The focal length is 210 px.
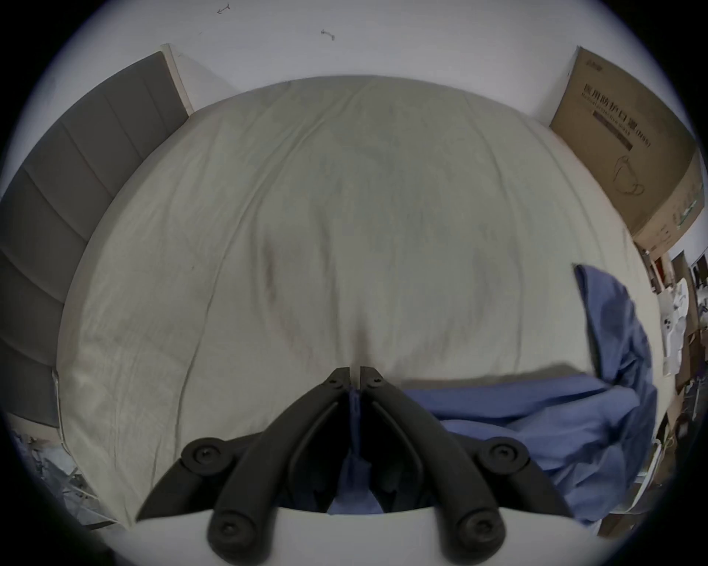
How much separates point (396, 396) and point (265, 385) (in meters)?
0.092

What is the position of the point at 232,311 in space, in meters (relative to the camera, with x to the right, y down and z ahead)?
(-0.094, 0.021, 0.144)

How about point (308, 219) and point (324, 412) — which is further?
point (308, 219)

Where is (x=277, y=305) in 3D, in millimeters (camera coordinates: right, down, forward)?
(-56, 16, 146)

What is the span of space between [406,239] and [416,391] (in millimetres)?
117

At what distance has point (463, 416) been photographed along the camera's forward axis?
10.9 cm

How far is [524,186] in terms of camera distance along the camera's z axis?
0.211 m

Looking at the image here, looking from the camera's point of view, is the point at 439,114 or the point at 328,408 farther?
the point at 439,114

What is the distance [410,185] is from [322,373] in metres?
0.192

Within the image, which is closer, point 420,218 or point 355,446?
point 355,446

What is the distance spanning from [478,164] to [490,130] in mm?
184

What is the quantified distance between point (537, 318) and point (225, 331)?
260 millimetres

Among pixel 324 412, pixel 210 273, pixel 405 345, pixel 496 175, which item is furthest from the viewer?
pixel 496 175

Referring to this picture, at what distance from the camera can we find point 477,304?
0.145 m

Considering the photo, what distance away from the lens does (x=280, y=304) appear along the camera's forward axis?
146 millimetres

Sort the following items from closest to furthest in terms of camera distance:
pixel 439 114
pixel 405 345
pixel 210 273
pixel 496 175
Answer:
pixel 405 345, pixel 210 273, pixel 496 175, pixel 439 114

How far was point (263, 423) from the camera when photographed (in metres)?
0.112

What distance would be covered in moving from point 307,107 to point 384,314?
0.417m

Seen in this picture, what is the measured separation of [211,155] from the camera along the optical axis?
0.816 feet

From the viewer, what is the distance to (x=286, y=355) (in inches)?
5.19

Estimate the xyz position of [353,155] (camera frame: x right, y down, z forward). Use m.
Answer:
(-0.001, -0.153, 0.220)

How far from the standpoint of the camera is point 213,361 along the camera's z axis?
12.8 cm

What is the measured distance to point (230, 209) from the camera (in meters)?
0.188
